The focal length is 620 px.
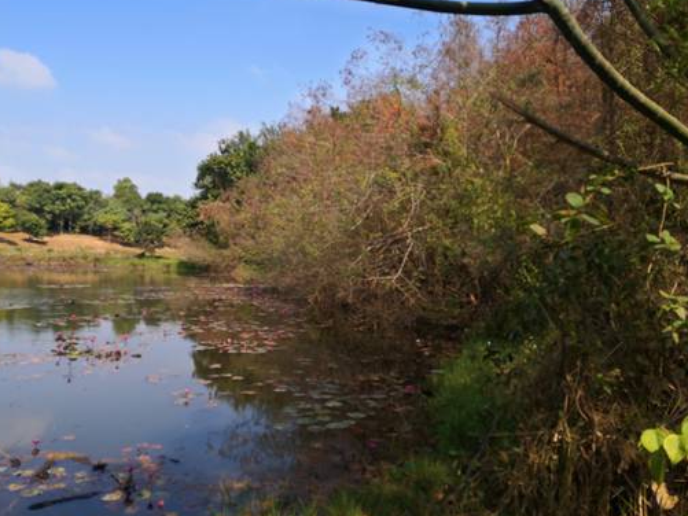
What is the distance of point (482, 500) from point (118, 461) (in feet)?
13.0

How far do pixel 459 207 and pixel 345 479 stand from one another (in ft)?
18.6

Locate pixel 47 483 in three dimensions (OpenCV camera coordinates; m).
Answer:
(-2.78, 2.12, 5.88)

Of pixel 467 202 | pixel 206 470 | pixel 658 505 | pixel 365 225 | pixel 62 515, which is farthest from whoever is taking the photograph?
pixel 365 225

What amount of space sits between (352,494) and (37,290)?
24117 mm

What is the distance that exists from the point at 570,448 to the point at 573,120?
5.74 metres

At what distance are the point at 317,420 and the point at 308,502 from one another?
252cm

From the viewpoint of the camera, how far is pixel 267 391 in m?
9.43

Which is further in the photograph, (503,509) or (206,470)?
(206,470)

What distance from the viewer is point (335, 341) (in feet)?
45.6

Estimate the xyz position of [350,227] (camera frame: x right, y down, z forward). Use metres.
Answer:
(0.14, -0.61, 12.44)

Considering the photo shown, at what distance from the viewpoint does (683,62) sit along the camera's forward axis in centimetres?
275

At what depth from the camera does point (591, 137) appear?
7.39 metres

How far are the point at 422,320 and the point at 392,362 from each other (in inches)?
107

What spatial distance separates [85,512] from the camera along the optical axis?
17.4 feet

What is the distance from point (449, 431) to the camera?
6.50m

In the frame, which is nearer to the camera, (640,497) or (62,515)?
(640,497)

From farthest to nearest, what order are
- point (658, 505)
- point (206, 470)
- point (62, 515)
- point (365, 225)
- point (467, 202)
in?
point (365, 225) → point (467, 202) → point (206, 470) → point (62, 515) → point (658, 505)

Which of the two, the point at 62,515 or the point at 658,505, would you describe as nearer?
the point at 658,505

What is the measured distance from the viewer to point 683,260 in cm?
458

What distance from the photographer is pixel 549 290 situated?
395cm

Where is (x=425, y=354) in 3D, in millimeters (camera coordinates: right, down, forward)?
(1563, 1866, 11988)

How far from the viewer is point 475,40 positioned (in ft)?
41.7
